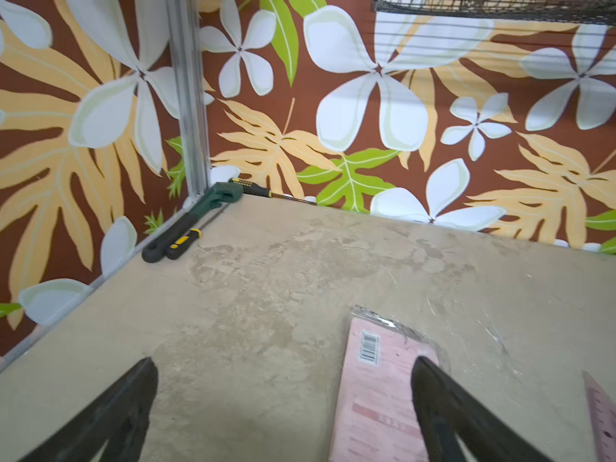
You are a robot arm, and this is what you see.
Guess how far the green wrench seen at (194, 220) is from the lens.
Answer:
~384mm
Estimate the camera's range to the pink ruler set pack seen at (379, 392).
Answer:
~221mm
How much distance lies between the pink ruler set pack seen at (379, 392) and pixel (188, 295), point to point?
Answer:
~210mm
